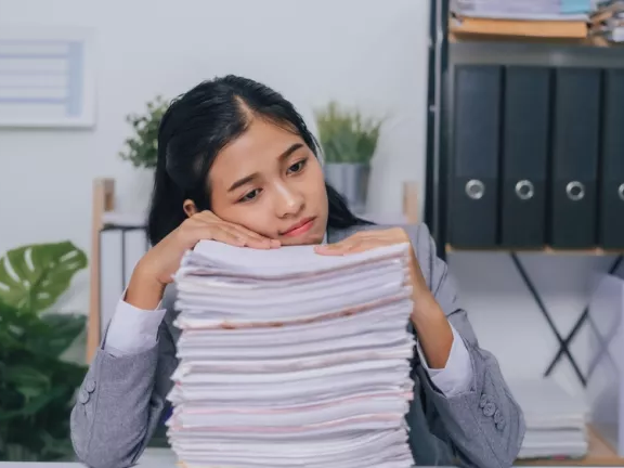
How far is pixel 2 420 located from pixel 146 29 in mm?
926

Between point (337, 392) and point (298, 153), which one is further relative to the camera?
point (298, 153)

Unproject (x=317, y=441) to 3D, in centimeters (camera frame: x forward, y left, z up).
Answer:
(59, 0, -16)

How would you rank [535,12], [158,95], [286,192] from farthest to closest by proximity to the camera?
[158,95], [535,12], [286,192]

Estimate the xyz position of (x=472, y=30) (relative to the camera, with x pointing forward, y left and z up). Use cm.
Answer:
(146, -31, 39)

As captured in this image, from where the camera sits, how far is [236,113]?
0.86 meters

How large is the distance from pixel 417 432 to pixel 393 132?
2.78 ft

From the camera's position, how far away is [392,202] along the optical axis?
1.80 meters

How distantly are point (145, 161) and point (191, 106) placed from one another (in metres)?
0.71

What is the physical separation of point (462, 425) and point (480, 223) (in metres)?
0.69

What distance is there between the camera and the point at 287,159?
0.80 metres

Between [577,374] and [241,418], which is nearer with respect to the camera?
[241,418]

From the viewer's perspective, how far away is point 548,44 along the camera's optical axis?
1702 millimetres

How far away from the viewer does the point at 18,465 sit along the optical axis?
0.66 meters

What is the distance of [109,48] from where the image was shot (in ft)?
5.80

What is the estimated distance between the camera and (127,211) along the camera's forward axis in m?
1.79

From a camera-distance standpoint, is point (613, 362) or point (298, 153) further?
point (613, 362)

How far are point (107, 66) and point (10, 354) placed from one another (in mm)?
683

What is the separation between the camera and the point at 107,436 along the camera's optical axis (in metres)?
0.82

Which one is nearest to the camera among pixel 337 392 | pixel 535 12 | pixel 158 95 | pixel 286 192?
pixel 337 392

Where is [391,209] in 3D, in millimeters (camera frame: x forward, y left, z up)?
(1795, -190, 58)

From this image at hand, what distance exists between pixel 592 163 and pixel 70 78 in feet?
3.84

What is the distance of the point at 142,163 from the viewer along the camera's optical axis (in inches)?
62.6
